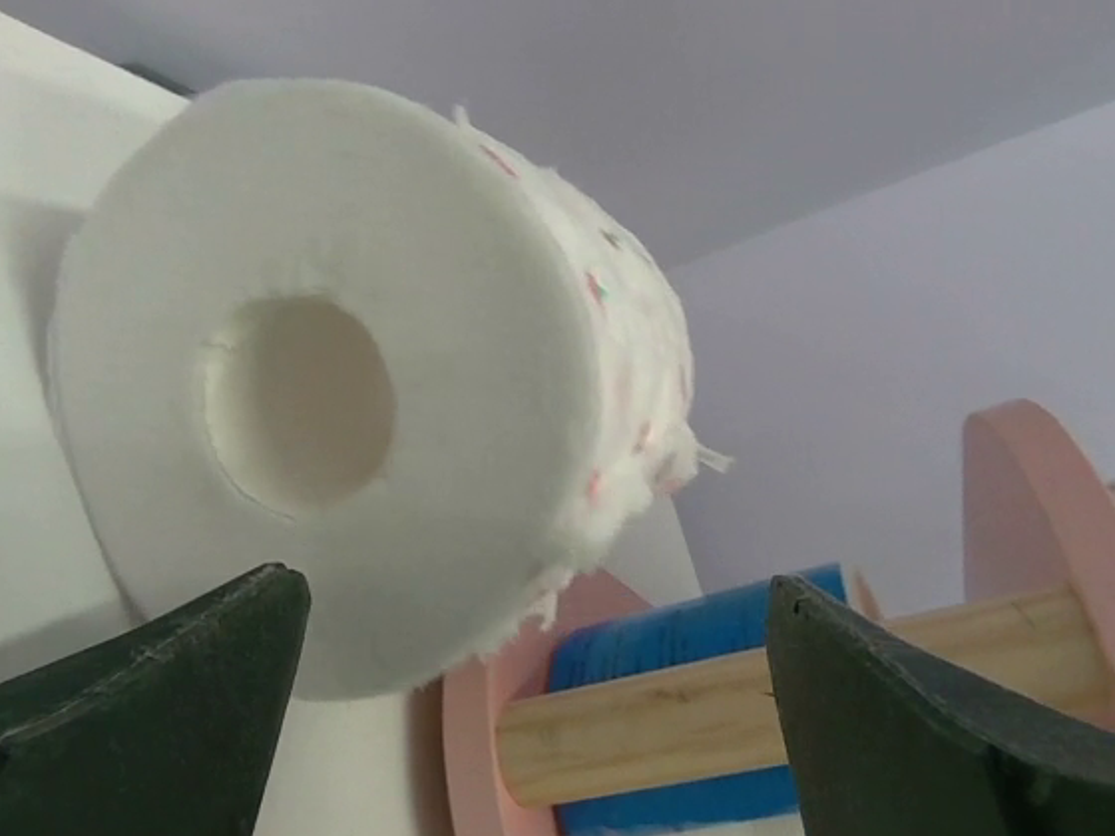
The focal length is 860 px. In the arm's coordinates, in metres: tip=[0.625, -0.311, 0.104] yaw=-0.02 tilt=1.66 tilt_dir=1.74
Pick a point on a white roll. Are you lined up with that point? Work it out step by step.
White roll: pixel (375, 367)
Where the gripper would land if it went straight down: (498, 597)
Error right in the image ≈ -0.038 m
Error up in the image ≈ 0.022 m
Image right, in the arm's axes = (cos(yaw), sin(yaw)) = (cos(-0.02), sin(-0.02)) = (1.000, -0.020)
Image up, in the arm's axes = (-sin(yaw), cos(yaw)) = (0.020, 1.000)
Move = error right × image right + error up × image up = -0.038 × (1.000, -0.020) + 0.022 × (0.020, 1.000) = (-0.038, 0.023) m
New position = tip + move = (0.625, -0.311) + (-0.038, 0.023) = (0.587, -0.288) m
Distance to move = √((-0.038)² + 0.023²) = 0.044 m
Lined up (within 0.02 m)? 0.044 ≥ 0.02, so no
